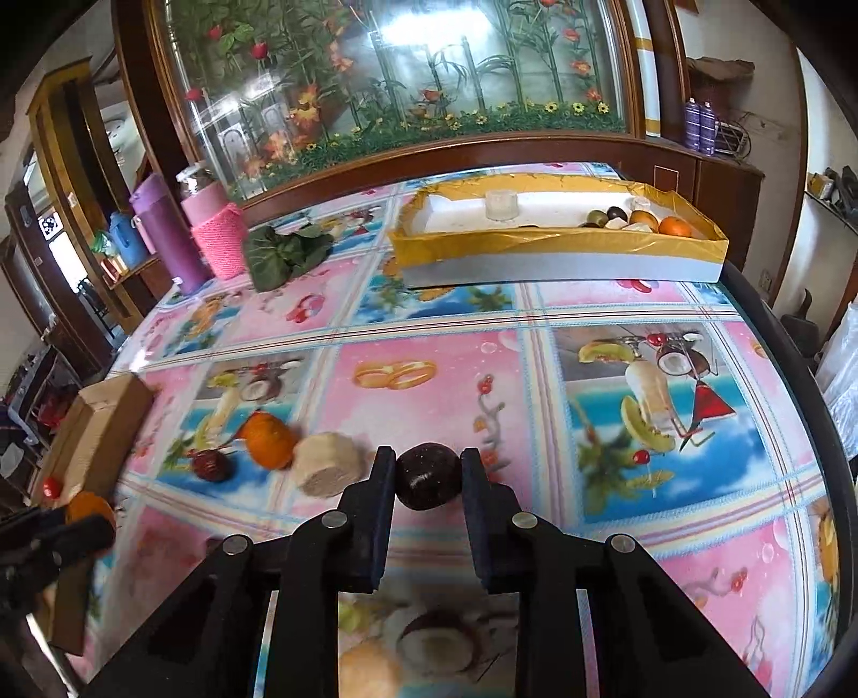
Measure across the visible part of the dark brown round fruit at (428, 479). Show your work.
Real span ≈ 2.5 cm
Endpoints: (427, 442), (429, 509)
Span in pixels = √((429 - 427)² + (509 - 442)²) = 67 px
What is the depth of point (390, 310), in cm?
25.5
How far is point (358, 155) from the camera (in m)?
1.05
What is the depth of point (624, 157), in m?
0.85
